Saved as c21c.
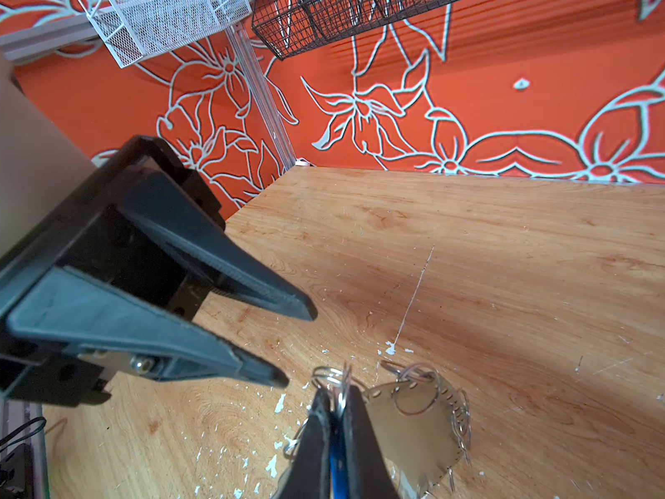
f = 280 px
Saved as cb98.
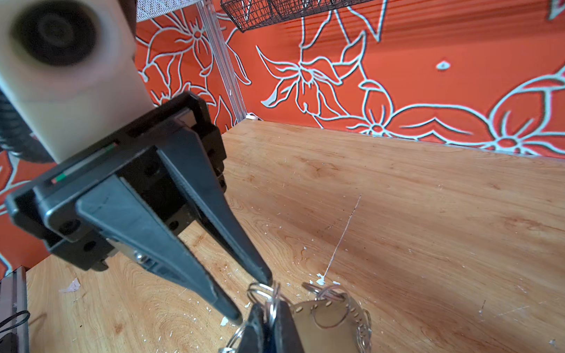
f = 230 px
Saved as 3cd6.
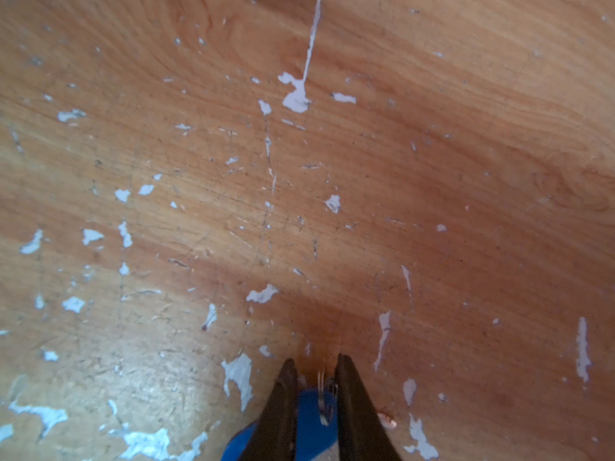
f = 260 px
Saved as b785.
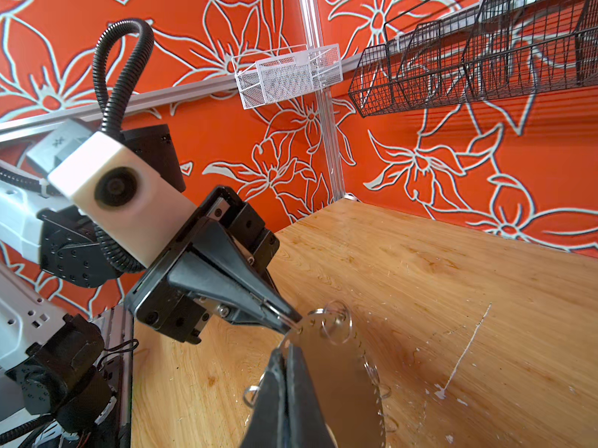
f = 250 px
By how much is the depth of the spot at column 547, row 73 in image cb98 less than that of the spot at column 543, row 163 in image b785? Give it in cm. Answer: 9.4 cm.
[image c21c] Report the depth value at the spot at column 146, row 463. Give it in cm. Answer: 33.3 cm.
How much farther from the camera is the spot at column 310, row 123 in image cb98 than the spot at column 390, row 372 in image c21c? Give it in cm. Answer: 42.0 cm.
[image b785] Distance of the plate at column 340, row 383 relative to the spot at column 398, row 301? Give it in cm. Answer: 35.1 cm.
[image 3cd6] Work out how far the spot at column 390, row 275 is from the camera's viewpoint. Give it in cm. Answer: 11.0 cm.
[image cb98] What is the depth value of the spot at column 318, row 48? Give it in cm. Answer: 58.6 cm.
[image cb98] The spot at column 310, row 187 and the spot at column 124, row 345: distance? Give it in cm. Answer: 38.7 cm.
